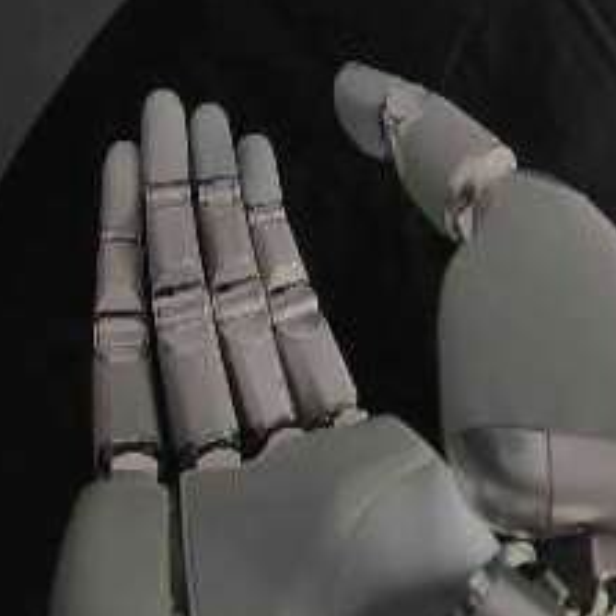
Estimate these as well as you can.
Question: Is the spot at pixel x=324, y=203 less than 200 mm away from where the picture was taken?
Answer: no

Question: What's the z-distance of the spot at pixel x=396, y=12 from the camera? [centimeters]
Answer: 51.1 cm

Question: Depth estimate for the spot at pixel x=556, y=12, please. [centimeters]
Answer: 57.0 cm

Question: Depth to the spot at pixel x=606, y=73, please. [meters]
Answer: 0.596 m

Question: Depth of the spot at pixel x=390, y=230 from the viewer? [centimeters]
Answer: 52.0 cm

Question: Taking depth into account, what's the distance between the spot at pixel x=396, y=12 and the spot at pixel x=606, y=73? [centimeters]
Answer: 56.1 cm

